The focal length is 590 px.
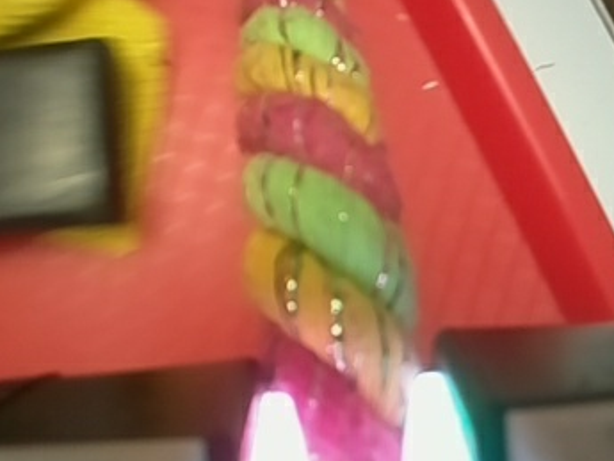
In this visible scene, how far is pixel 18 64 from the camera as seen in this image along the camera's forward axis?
12.7 cm

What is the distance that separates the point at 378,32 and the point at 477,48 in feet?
0.096

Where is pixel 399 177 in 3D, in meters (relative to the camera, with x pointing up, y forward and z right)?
(0.015, 0.160, 0.025)

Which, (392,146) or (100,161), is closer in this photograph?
(100,161)

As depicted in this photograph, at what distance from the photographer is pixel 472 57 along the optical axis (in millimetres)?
147

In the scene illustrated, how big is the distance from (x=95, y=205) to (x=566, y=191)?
0.115 m

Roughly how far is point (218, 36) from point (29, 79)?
4.9 centimetres

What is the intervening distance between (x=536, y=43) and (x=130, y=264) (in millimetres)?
131

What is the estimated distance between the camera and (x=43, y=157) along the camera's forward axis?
128 millimetres

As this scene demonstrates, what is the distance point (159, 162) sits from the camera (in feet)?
0.504

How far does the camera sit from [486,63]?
0.144 metres

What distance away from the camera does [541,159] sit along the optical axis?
0.481 ft

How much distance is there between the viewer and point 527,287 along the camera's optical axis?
164 millimetres

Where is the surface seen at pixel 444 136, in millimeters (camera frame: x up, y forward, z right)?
(26, 161, 38)

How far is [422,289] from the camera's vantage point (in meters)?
0.160
